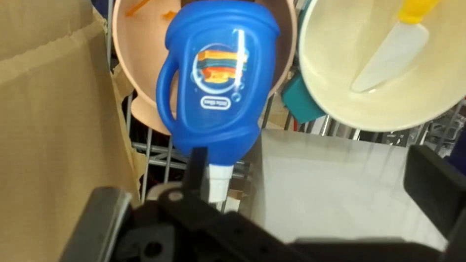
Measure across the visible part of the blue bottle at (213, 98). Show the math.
Actual size: about 7.2 cm
Endpoints: (156, 87), (262, 108)
Size in the image = sqrt((262 - 156)^2 + (108 - 87)^2) = 108 px
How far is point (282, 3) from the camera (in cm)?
23.7
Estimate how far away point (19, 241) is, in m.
0.195
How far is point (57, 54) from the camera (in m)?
0.219
